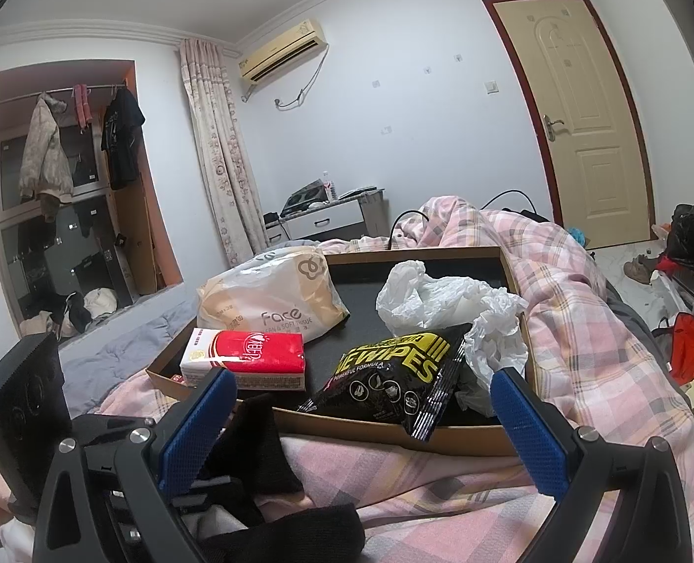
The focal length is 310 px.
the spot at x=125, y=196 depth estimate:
1.62 meters
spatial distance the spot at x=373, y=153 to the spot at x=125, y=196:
1.82 meters
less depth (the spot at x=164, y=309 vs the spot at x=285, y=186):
the spot at x=164, y=309
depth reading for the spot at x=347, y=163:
2.24 meters
